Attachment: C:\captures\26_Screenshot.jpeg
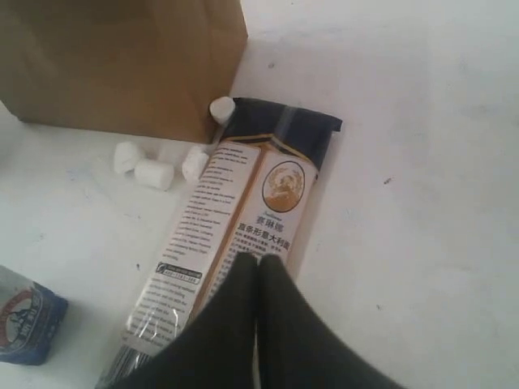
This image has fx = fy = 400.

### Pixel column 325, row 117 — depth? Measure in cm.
33.6 centimeters.

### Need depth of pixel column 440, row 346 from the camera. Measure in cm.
25.4 centimeters.

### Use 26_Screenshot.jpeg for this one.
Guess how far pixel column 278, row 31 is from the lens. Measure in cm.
43.5 centimeters.

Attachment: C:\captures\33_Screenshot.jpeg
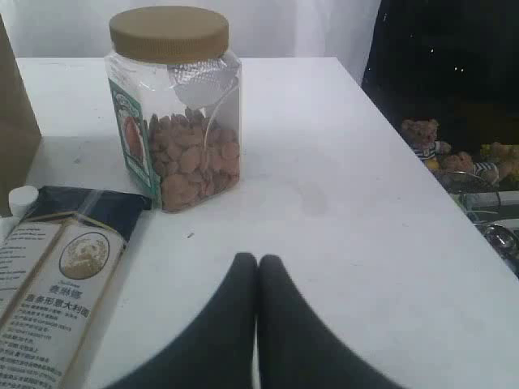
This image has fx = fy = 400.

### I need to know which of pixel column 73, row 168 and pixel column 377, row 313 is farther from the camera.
Pixel column 73, row 168.

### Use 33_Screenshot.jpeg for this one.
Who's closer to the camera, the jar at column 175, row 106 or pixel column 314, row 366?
Pixel column 314, row 366.

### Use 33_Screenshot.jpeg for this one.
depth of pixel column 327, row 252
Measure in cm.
33.5 centimeters.

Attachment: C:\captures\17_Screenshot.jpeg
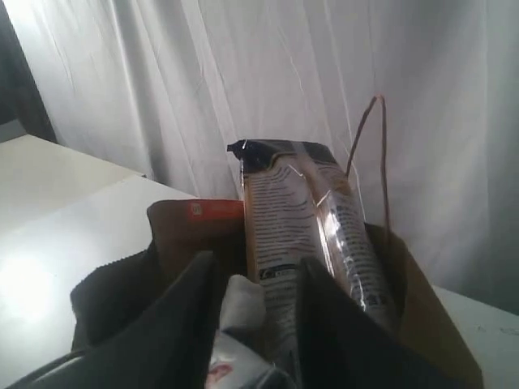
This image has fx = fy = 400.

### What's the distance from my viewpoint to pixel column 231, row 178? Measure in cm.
98.3 centimeters.

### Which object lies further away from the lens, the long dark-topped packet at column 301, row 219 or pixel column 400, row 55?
Pixel column 400, row 55.

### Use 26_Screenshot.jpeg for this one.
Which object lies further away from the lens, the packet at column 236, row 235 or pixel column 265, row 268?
The packet at column 236, row 235.

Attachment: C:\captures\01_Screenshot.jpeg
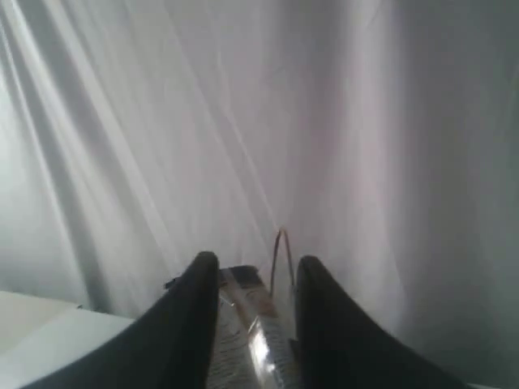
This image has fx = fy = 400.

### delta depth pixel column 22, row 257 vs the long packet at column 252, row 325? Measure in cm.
115.4 centimeters.

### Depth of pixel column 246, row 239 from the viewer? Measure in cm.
77.2 centimeters.

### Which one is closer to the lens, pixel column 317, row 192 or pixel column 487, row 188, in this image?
Pixel column 487, row 188.

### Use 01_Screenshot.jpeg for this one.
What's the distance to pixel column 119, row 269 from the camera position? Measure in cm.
110.7 centimeters.

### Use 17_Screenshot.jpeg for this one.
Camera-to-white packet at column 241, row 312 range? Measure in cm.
18.9 centimeters.

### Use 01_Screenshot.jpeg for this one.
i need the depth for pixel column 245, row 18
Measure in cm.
58.4 centimeters.

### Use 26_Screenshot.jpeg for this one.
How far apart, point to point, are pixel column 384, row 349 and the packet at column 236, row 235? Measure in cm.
12.1 centimeters.

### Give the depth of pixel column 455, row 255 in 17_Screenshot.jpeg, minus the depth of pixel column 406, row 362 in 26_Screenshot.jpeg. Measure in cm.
34.8 centimeters.

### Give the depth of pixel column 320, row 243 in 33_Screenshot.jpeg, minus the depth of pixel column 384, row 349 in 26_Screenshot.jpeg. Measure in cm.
8.6 centimeters.

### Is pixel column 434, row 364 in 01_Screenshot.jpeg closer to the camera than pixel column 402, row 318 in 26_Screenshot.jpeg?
No.

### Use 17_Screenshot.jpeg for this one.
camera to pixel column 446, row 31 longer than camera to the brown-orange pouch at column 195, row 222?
Yes.

